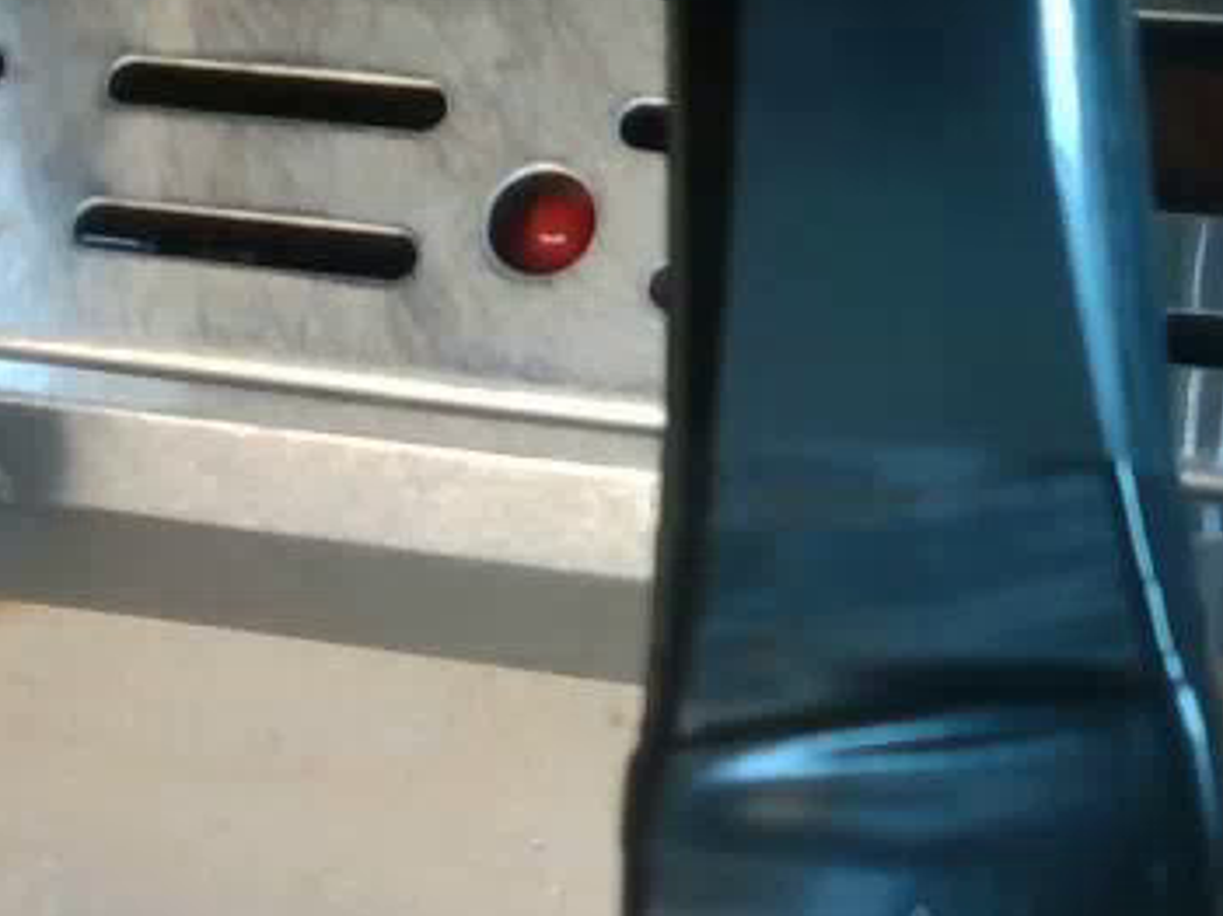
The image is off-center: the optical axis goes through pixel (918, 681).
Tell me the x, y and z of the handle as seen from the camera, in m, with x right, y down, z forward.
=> (-0.001, -0.008, 0.092)
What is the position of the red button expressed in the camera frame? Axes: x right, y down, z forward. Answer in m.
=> (-0.037, -0.045, 0.209)
